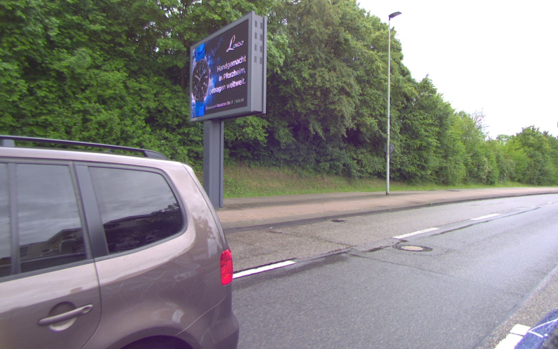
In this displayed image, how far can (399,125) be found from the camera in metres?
28.4

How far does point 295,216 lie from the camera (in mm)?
10181

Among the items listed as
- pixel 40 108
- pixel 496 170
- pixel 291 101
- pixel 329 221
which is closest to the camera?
pixel 329 221

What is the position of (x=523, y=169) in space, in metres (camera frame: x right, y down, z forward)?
(36.43, -0.78, 49.27)

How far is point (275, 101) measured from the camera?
1890 cm

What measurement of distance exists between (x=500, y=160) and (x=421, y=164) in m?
24.0

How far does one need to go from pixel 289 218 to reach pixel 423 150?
873 inches

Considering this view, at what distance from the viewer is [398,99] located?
85.8 feet

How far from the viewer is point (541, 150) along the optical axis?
52231 mm

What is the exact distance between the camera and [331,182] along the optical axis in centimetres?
2281

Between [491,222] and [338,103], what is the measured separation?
10555 millimetres

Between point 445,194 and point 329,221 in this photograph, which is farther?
point 445,194

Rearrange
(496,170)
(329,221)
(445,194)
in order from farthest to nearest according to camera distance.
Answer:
(496,170) > (445,194) > (329,221)

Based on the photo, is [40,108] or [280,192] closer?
[40,108]

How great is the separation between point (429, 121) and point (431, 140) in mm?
1640

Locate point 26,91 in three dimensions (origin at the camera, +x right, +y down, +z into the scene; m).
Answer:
(-9.60, -3.05, 12.32)

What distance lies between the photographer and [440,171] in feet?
110

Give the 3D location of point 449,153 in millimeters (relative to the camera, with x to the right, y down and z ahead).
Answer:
(17743, -2095, 34221)

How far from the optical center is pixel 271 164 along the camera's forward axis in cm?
2100

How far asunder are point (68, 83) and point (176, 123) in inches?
187

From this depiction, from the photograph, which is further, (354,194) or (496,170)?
(496,170)

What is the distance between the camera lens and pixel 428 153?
28088 mm

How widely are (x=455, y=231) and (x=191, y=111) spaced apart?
936 cm
